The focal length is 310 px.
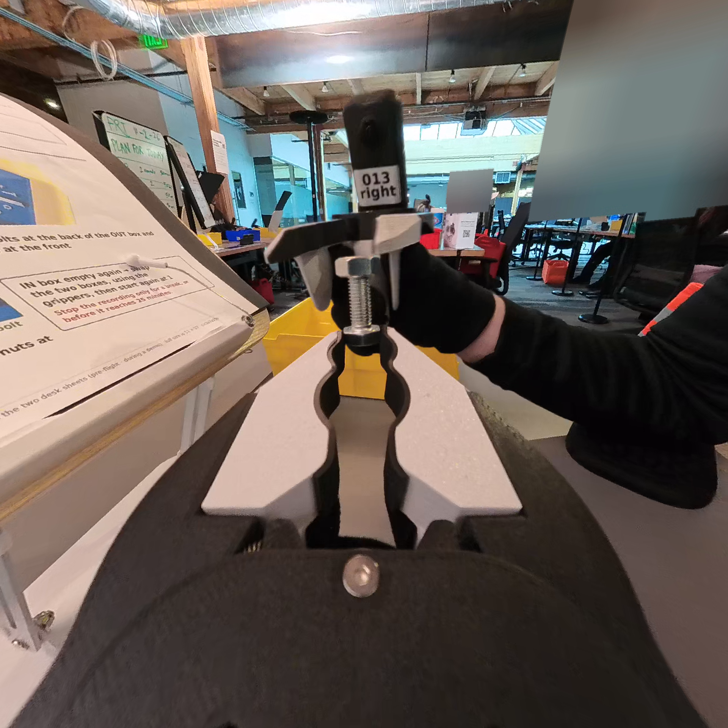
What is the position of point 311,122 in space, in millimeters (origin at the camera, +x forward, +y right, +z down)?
(3620, -627, -2861)

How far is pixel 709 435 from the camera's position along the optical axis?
0.996 ft

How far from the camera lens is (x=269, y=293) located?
353.2 centimetres

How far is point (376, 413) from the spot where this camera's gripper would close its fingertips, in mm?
297

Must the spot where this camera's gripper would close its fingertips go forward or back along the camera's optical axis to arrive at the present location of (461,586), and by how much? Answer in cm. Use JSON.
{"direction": "back", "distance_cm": 10.4}

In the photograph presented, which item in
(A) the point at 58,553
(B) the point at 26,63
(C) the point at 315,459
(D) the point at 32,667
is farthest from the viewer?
(B) the point at 26,63

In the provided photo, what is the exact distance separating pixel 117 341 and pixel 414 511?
0.199 metres

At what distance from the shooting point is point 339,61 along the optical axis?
3.423 metres

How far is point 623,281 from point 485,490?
3.114 metres

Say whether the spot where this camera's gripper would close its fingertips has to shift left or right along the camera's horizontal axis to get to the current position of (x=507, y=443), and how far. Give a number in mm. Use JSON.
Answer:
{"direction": "right", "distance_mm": 36}

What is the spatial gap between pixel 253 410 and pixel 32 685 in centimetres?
26.3

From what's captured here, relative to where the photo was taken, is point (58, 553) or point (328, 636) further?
point (58, 553)

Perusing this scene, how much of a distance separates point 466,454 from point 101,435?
17.0 cm

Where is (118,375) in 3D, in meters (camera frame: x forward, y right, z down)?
(0.168, -0.135, 0.006)

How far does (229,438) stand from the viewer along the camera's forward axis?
0.079 meters

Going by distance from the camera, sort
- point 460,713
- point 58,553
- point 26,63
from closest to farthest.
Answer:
point 460,713 < point 58,553 < point 26,63

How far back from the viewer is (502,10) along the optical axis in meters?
3.020

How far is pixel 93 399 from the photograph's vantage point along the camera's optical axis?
5.48 inches

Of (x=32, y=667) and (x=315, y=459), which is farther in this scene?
(x=32, y=667)

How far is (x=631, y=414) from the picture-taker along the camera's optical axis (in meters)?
0.304

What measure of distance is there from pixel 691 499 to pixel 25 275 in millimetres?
540

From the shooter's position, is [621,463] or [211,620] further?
[621,463]

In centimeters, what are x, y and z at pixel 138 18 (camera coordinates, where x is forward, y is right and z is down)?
(294.5, -217.3, -333.2)

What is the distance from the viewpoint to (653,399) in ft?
0.977

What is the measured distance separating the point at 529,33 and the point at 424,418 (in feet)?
15.691

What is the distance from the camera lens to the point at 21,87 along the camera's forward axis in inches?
185.44

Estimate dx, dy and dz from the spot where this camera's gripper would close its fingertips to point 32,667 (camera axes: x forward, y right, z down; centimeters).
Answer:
(3.9, -20.7, 20.5)
